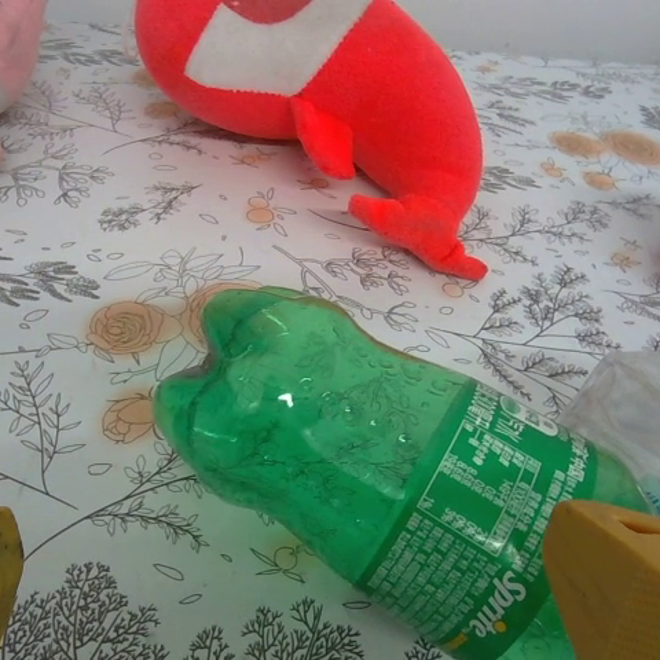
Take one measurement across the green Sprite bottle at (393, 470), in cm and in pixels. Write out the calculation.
True size: about 5.5 cm
Edges: (336, 573), (449, 371)
Size in pixels = sqrt((449 - 336)^2 + (573 - 371)^2) = 231 px
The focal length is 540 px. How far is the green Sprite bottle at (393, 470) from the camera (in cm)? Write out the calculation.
Depth = focal length * true size / size in pixels = 540 * 5.5 / 231 = 12.9 cm
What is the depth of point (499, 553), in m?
0.107
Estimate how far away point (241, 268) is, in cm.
23.2
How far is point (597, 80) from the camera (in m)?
0.397
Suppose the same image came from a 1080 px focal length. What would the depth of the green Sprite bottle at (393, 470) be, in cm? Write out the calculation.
Depth = focal length * true size / size in pixels = 1080 * 5.5 / 231 = 25.7 cm
